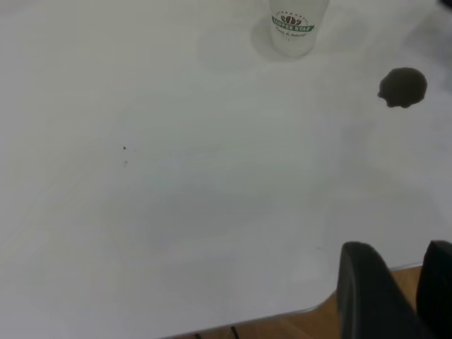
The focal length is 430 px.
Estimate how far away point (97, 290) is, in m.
0.465
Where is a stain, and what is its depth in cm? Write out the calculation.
Pixel: (404, 86)
Edge pixels: (380, 85), (426, 89)
Size in the image = √((426 − 380)² + (89 − 85)²) = 46 px
Physical size ≈ 5.8 cm
Distance = focal length × physical size ÷ size in the image = 430 × 5.8 ÷ 46 = 54.2 cm
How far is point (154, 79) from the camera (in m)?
0.589
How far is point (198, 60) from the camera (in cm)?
60.2
